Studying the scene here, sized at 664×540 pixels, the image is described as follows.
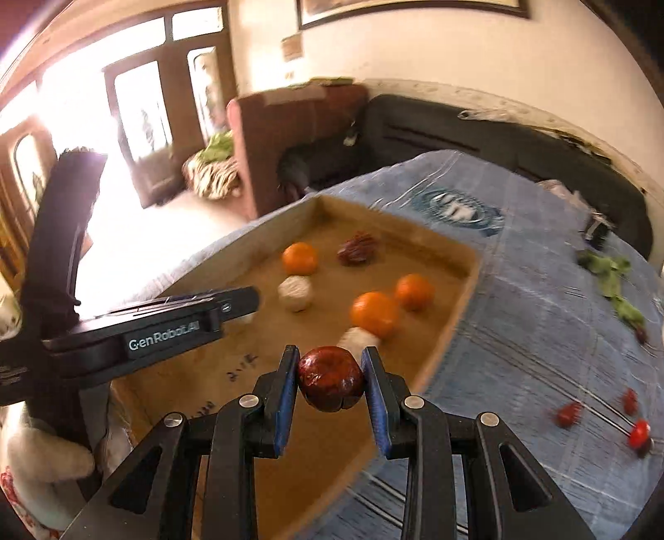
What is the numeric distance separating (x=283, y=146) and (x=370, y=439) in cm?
153.0

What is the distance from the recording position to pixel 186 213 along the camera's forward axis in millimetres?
2050

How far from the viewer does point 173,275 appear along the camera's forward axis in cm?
25.5

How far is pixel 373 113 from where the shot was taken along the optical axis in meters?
1.334

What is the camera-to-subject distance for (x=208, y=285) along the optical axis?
0.233 m

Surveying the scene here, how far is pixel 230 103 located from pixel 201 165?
101.0 centimetres

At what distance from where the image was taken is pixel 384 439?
6.8 cm

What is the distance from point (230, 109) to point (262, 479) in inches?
60.72

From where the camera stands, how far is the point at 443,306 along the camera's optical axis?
0.697 ft

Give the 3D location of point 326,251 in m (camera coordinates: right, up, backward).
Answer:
(-0.001, 0.037, -0.273)

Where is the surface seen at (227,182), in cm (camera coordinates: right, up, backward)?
(-67.3, 69.9, -152.6)

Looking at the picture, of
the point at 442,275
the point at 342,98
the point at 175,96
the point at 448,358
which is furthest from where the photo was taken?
the point at 175,96

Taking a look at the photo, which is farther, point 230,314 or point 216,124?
point 216,124

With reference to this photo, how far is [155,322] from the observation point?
77mm

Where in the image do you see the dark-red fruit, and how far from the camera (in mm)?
(331, 384), 98 mm

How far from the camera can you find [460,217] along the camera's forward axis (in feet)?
1.067

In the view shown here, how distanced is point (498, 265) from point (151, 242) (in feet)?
7.696

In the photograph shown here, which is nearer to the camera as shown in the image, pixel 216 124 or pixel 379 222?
pixel 379 222
